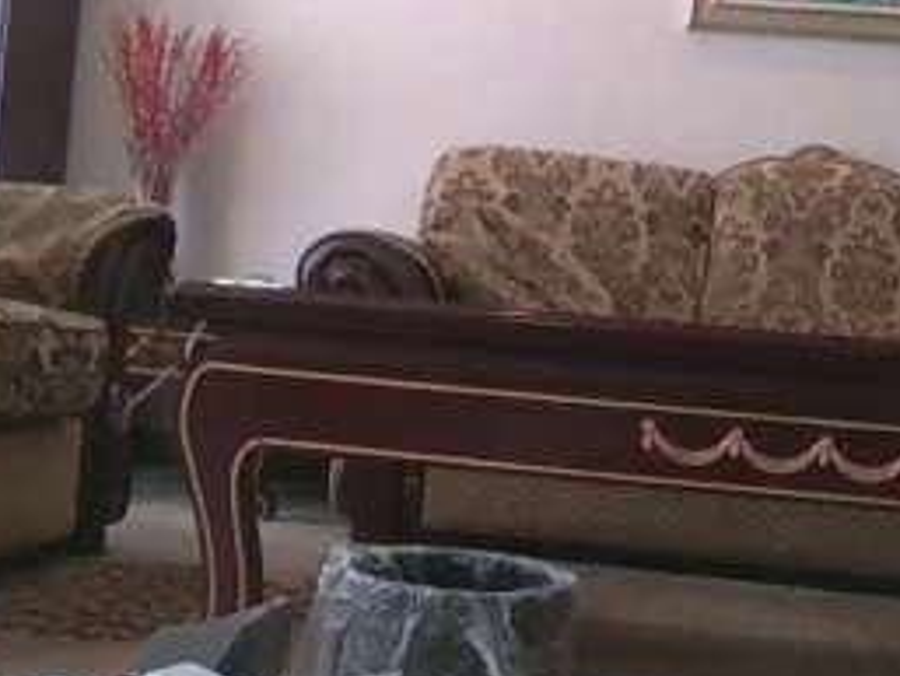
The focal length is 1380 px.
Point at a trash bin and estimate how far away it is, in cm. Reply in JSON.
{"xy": [442, 646], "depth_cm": 117.0}
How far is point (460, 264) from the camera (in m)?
3.042
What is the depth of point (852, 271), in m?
3.433
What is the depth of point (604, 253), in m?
3.489
